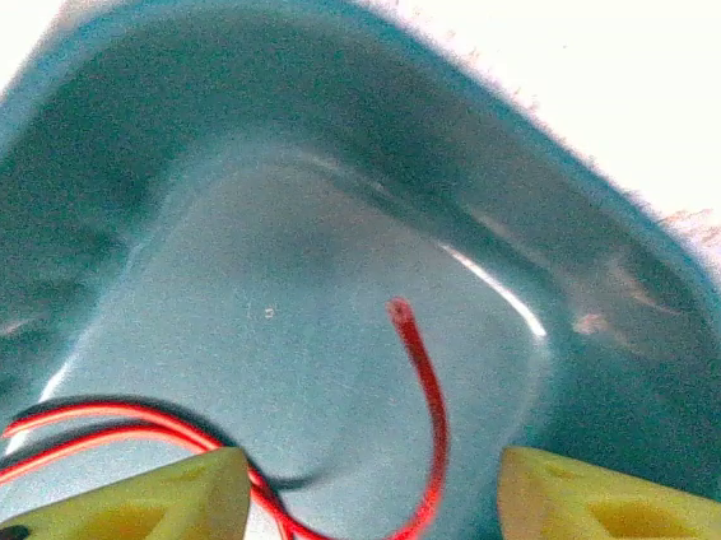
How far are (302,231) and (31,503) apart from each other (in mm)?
111

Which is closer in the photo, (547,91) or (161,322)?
(161,322)

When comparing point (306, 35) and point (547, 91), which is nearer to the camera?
point (306, 35)

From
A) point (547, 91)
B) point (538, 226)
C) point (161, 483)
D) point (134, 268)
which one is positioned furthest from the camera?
point (547, 91)

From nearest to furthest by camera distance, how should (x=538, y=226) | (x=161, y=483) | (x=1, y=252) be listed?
(x=161, y=483) < (x=1, y=252) < (x=538, y=226)

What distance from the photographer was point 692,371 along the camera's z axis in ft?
0.363

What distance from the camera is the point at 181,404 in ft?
0.481

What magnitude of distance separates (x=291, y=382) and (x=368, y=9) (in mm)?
104

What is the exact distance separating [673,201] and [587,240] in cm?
8.5

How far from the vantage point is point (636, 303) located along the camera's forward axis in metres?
0.117

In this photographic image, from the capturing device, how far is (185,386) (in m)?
0.147

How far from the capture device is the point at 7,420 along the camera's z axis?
0.448 ft

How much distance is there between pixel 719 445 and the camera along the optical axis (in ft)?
0.348

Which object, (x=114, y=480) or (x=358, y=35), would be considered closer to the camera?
(x=358, y=35)

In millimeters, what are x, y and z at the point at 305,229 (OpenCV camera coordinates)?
(-17, -12, 150)

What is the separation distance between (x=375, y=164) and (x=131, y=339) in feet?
0.282

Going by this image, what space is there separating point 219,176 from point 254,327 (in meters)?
0.045

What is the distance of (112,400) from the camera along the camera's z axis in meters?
0.144

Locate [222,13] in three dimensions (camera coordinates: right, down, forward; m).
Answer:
(-0.024, -0.045, 0.089)

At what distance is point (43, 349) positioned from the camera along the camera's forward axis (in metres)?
0.135

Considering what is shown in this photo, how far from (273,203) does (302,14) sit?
0.066m

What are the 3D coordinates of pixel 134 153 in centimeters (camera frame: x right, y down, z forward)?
(-5.2, -2.7, 11.6)

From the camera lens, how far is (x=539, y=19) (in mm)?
165
